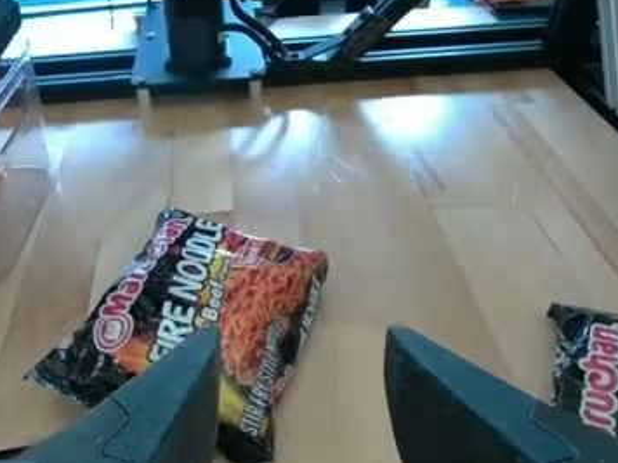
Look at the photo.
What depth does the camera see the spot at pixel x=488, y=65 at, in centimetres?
58.2

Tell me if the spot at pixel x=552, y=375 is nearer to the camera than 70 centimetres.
yep

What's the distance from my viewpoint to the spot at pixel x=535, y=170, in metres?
0.453

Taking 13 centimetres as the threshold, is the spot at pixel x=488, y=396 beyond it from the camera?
nope

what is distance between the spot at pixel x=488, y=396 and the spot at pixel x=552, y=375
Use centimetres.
25.4

